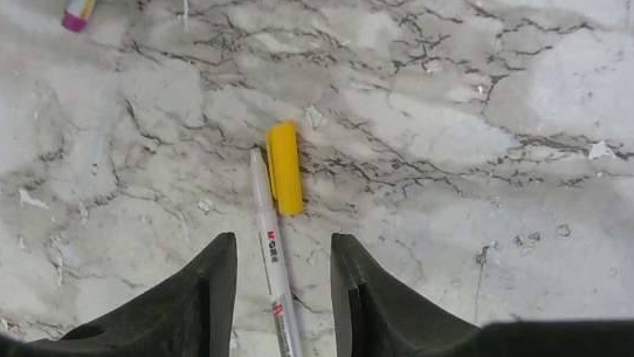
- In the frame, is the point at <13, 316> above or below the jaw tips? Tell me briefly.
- The point at <13, 316> appears below the jaw tips in the frame.
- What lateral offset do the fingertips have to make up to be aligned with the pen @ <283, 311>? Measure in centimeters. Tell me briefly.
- My estimate is 0.3 cm to the left.
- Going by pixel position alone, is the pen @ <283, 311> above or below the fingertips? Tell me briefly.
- The pen @ <283, 311> appears below the fingertips in the shot.
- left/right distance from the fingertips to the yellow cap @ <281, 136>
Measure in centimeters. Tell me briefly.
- 0.3 cm to the left, roughly.
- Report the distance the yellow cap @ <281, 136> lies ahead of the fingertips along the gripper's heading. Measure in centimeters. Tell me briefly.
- 6.5 cm or so.
